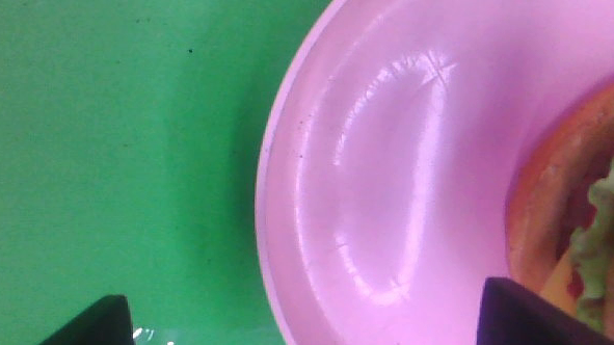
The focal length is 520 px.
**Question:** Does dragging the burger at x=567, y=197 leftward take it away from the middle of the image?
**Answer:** no

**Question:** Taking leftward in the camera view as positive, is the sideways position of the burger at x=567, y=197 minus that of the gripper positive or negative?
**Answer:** negative

